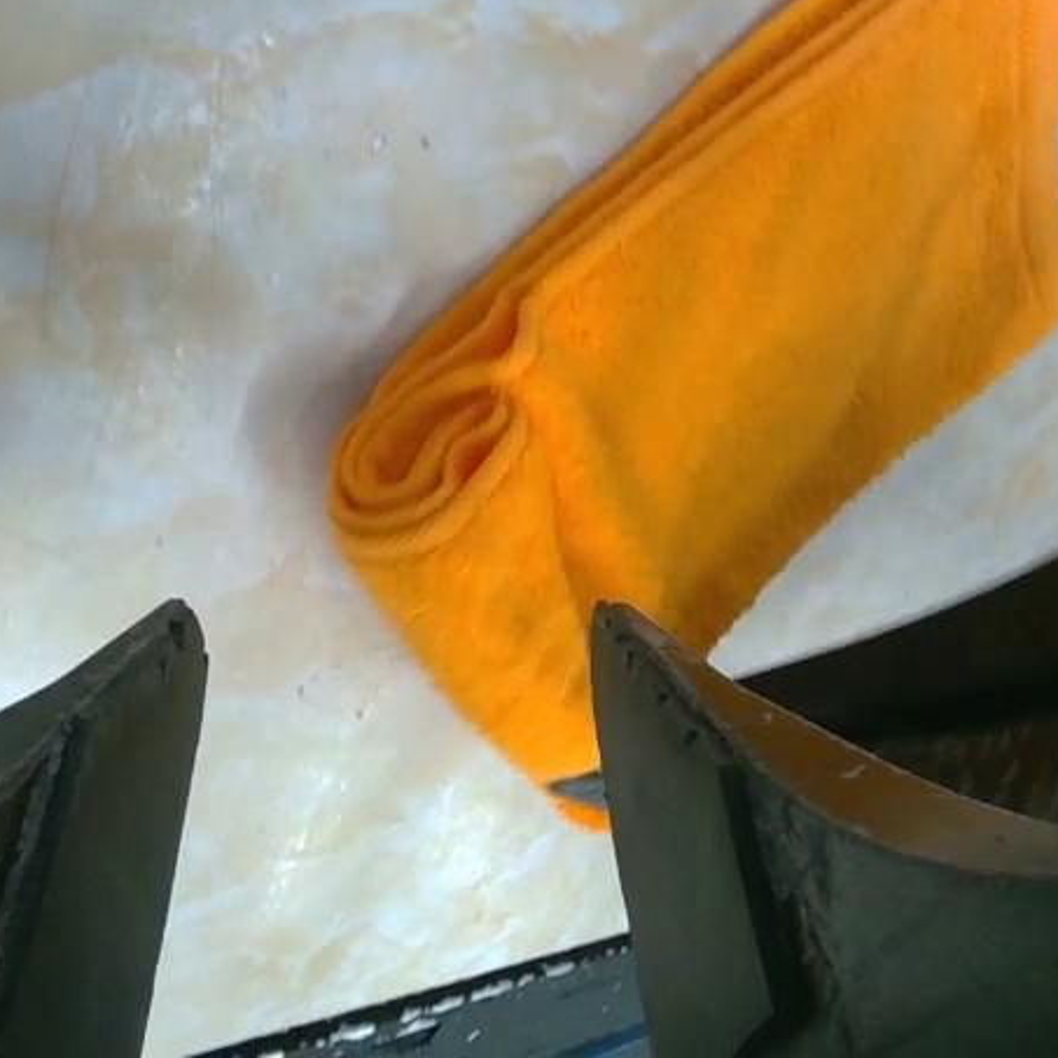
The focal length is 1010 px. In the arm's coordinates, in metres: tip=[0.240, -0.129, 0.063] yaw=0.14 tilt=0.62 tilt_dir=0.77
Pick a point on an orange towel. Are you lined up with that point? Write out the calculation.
Orange towel: pixel (746, 360)
Spot straight below the gripper: (247, 474)
Offset right in the picture ≈ 0.120 m
Offset up in the picture ≈ 0.003 m
Picture right, in the arm's axes = (cos(yaw), sin(yaw)) = (cos(0.14), sin(0.14)) = (0.990, 0.140)
Picture up, in the arm's axes = (-sin(yaw), cos(yaw)) = (-0.140, 0.990)
Move = offset right · picture right + offset up · picture up = 0.120 · (0.990, 0.140) + 0.003 · (-0.140, 0.990) = (0.118, 0.020) m
Goal = tip + move = (0.240, -0.129) + (0.118, 0.020) = (0.358, -0.109) m
Length of the move = √(0.118² + 0.020²) = 0.120 m
Lined up (within 0.02 m)? 0.120 ≥ 0.02, so no
